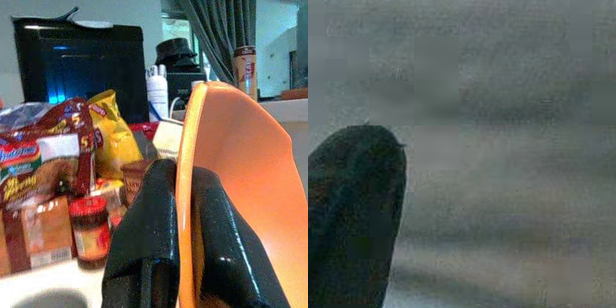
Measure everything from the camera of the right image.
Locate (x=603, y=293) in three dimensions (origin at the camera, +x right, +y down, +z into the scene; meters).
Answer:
(0.052, 0.051, 0.208)

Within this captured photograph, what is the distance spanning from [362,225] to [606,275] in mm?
139

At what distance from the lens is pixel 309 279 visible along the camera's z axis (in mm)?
68

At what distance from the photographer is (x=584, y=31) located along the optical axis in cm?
14.3

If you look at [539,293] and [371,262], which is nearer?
[371,262]

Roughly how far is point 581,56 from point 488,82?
0.030 metres

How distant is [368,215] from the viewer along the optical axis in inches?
3.34

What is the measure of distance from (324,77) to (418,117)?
0.106 feet

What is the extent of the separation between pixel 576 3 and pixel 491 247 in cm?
10.5

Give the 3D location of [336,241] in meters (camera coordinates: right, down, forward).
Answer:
(-0.015, 0.010, 0.073)

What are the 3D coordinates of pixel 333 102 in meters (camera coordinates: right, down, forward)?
(-0.041, -0.017, 0.191)

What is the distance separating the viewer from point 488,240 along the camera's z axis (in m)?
0.211

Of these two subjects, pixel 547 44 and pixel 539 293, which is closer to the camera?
pixel 547 44

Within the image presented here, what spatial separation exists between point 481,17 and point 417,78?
0.103 feet

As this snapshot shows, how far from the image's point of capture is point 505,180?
0.188 m

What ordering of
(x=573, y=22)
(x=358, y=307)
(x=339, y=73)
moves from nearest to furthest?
(x=358, y=307) → (x=573, y=22) → (x=339, y=73)

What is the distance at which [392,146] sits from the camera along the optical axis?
0.321 ft

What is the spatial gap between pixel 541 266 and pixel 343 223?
0.146m

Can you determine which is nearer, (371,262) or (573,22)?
(371,262)

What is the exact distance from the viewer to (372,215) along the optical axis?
3.43 inches

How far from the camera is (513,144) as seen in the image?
0.177m

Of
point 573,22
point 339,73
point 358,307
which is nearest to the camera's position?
point 358,307

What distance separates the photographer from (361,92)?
18.5 centimetres
